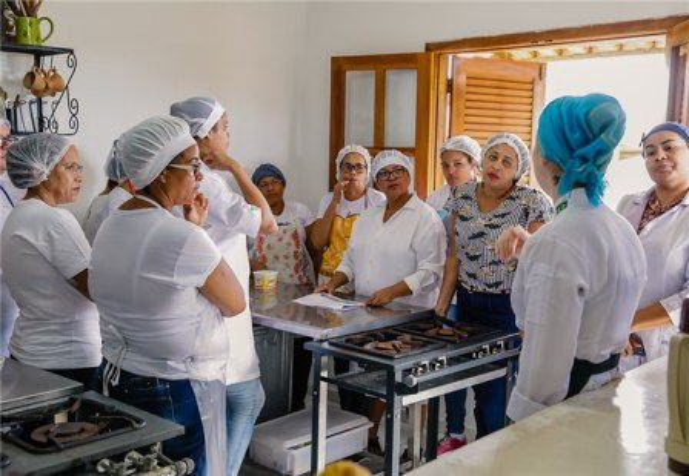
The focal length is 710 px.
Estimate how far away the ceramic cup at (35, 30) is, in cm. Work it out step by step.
Opposite edges: (14, 30), (53, 30)
Real span ~ 18.0 cm
Span in the image = 53 - 14 = 39 px
Distance = focal length * real span / span in the image = 710 * 18.0 / 39 = 327.7 cm
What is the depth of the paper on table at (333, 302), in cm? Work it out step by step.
Opposite edges: (301, 296), (364, 306)
Real span ~ 26.1 cm
Span in the image = sqrt((364 - 301)**2 + (306 - 296)**2) = 64 px
Distance = focal length * real span / span in the image = 710 * 26.1 / 64 = 289.5 cm
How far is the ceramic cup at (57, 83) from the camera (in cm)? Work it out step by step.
Opposite edges: (51, 67), (55, 95)
Real span ~ 13.1 cm
Span in the image = sqrt((55 - 51)**2 + (95 - 67)**2) = 28 px
Distance = focal length * real span / span in the image = 710 * 13.1 / 28 = 332.2 cm
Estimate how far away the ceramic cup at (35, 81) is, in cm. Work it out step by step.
Opposite edges: (36, 66), (36, 96)
Real span ~ 13.6 cm
Span in the image = 96 - 66 = 30 px
Distance = focal length * real span / span in the image = 710 * 13.6 / 30 = 321.9 cm
